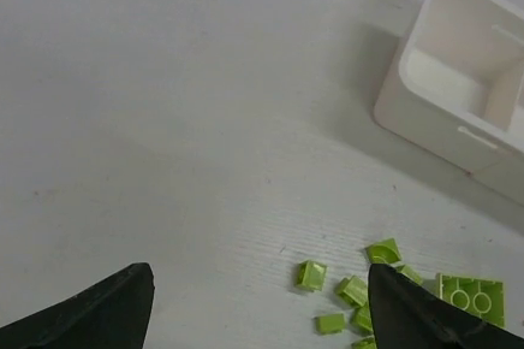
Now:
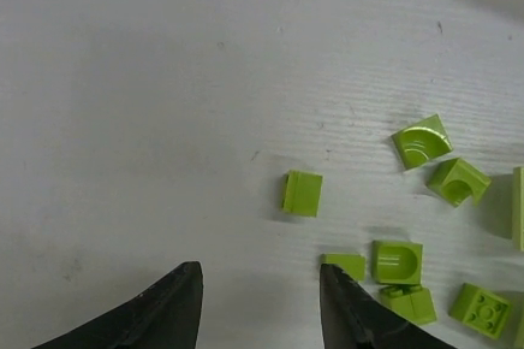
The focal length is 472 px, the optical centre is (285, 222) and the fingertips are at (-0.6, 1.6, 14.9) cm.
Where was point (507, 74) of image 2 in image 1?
[432, 219]
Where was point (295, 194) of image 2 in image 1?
[310, 275]
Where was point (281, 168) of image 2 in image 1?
[299, 259]
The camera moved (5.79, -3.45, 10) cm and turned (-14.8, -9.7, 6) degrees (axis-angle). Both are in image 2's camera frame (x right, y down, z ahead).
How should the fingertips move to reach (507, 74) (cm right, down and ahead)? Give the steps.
Same point in image 1: (432, 219)
Lens distortion: small, but the shift is too small to rely on once the turn is undone
Estimated depth ≈ 19.4 cm
Right of the camera = (x - centre x) * depth / focal length = (507 - 285) * 19.4 / 472 = 9.1 cm
Down from the camera = (y - centre y) * depth / focal length = (74 - 222) * 19.4 / 472 = -6.1 cm
From the fingertips = (right, down, depth) - fingertips = (9.1, -6.1, 19.4) - (-0.6, 1.6, 14.9) = (9.7, -7.7, 4.5) cm
Between the fingers? no
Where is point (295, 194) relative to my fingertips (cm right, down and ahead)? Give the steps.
Same point in image 1: (310, 275)
Lens distortion: small
With the camera's turn undone = (310, 275) rotated by (14.8, 9.7, -6) degrees = (391, 145)
Shift in x = 391 - 295 = 96 px
Pixels from centre = 391 - 285 = 106 px
Depth = (focal length * move right - pixels from centre * move ahead) / shift = (472 * 5.79 - 106 * 10) / 96 = (2732.88 - 1060) / 96 = 1672.88 / 96 = 17.4 cm
Right of the camera = (x - centre x) * depth / focal length = (295 - 285) * 17.4 / 472 = 0.4 cm
Down from the camera = (y - centre y) * depth / focal length = (194 - 222) * 17.4 / 472 = -1.0 cm
From the fingertips = (right, down, depth) - fingertips = (0.4, -1.0, 17.4) - (-0.6, 1.6, 14.9) = (1.0, -2.6, 2.5) cm
Between the fingers? no
